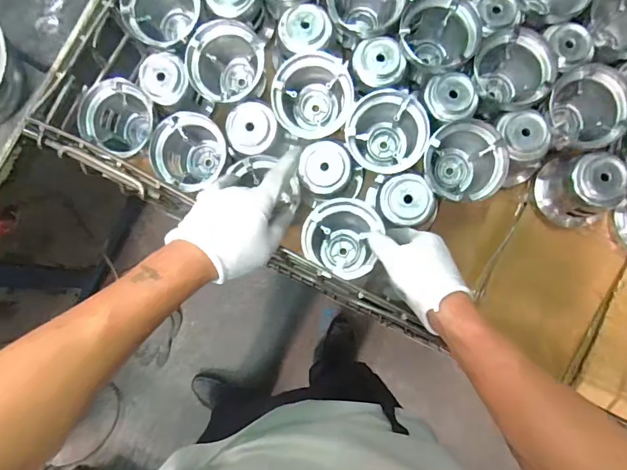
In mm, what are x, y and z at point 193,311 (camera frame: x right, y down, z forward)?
(-368, 236, 1273)

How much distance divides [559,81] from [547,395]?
0.35m

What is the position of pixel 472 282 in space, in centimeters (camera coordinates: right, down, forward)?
(21.0, 6.4, 54.8)

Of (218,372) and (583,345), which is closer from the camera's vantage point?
(583,345)

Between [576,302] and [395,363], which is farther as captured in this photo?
[395,363]

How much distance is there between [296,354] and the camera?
127.2 centimetres

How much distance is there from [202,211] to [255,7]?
286 millimetres

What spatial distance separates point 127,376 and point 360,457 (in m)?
1.16

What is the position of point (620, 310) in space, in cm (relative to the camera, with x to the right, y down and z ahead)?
(38.5, 9.5, 51.7)

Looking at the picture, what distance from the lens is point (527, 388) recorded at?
0.33 meters

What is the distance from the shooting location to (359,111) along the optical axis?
0.49m

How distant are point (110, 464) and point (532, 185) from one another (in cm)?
136.8

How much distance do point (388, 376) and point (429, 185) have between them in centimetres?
88.8

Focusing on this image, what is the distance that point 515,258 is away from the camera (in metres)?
0.55

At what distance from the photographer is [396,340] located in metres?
1.23

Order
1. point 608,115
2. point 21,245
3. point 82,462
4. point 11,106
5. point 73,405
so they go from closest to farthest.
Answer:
point 73,405
point 608,115
point 11,106
point 21,245
point 82,462

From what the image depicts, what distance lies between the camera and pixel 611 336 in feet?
1.69

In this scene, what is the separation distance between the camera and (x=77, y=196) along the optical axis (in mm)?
1026

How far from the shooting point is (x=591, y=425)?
0.994ft

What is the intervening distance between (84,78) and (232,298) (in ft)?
2.70

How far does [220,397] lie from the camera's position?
1.25m

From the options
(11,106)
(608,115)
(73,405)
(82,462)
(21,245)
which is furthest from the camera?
(82,462)

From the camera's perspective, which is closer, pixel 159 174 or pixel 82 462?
pixel 159 174
